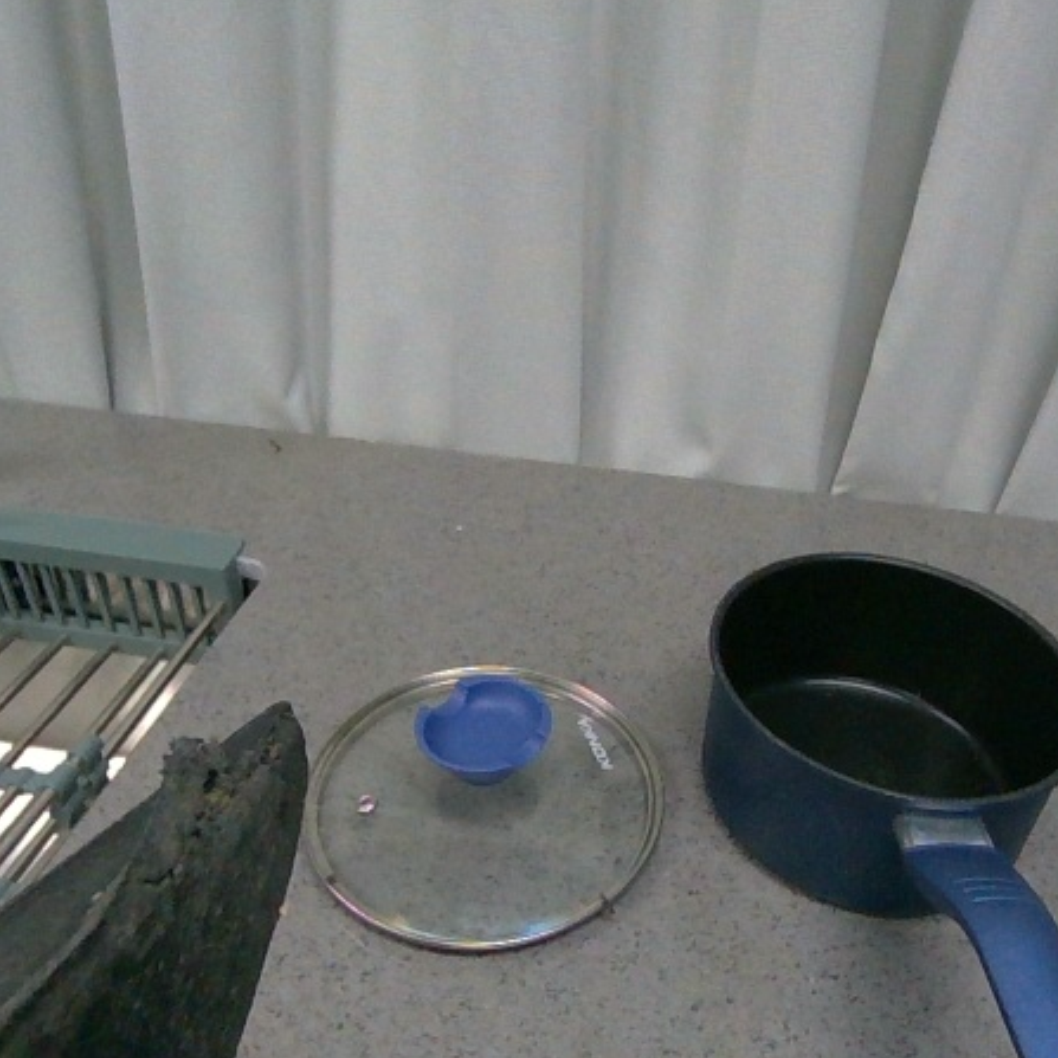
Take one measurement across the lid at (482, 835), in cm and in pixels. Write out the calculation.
Physical size ≈ 12.5 cm
Edges: (482, 666), (482, 950)
Size in the image = 950 - 666 = 284 px
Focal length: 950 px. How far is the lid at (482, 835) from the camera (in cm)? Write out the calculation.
Distance = focal length * physical size / size in the image = 950 * 12.5 / 284 = 41.8 cm
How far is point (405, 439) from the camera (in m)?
0.756
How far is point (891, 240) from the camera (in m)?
0.626
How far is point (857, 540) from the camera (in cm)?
67.8
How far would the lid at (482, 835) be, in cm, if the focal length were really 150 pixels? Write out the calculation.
Distance = focal length * physical size / size in the image = 150 * 12.5 / 284 = 6.6 cm
